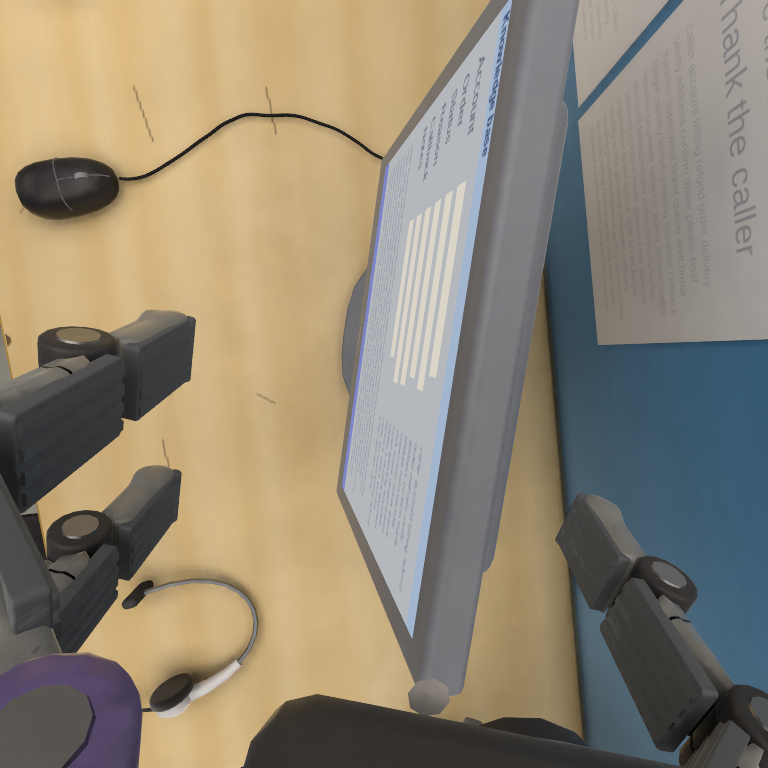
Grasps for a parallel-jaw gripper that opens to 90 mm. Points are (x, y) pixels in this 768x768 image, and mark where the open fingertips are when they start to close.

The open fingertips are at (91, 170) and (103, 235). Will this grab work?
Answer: No

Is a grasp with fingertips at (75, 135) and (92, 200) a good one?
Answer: No

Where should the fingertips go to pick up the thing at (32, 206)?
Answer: [[63, 154], [82, 224]]

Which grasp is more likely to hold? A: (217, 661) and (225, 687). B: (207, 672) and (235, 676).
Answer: A

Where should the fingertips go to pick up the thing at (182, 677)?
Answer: [[209, 666], [213, 695]]

